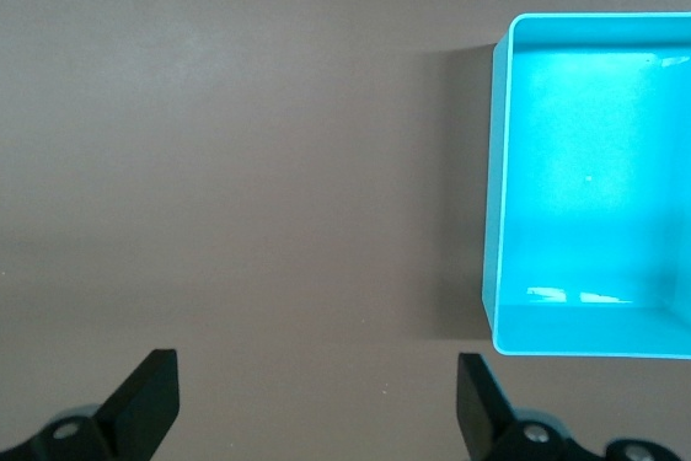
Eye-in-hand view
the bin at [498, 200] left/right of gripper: right
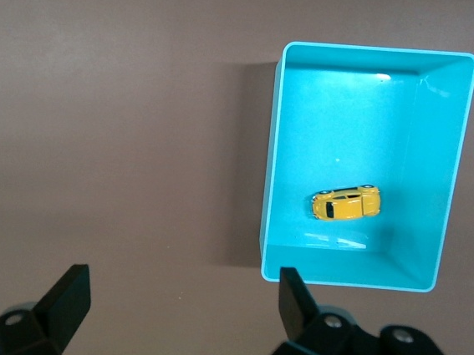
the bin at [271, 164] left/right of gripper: right
